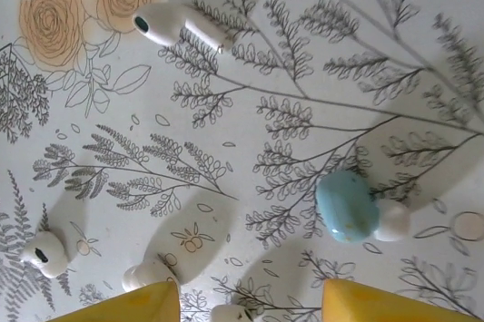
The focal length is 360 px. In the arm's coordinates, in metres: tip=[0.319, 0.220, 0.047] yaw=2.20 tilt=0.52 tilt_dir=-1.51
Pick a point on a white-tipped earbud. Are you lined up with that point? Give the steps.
White-tipped earbud: pixel (160, 22)
Going straight down, the gripper lands at: (292, 249)
Gap right in the picture ≈ -0.039 m
Gap up in the picture ≈ 0.077 m
Picture right, in the arm's axes = (cos(yaw), sin(yaw)) = (cos(2.20), sin(2.20)) = (-0.589, 0.808)
Picture up, in the arm's axes = (-sin(yaw), cos(yaw)) = (-0.808, -0.589)
Move = gap right × picture right + gap up × picture up = -0.039 × (-0.589, 0.808) + 0.077 × (-0.808, -0.589) = (-0.039, -0.077) m
Target = tip + move = (0.319, 0.220) + (-0.039, -0.077) = (0.280, 0.143) m
Length of the move = √((-0.039)² + (-0.077)²) = 0.086 m
Lined up (within 0.02 m)? 0.086 ≥ 0.02, so no
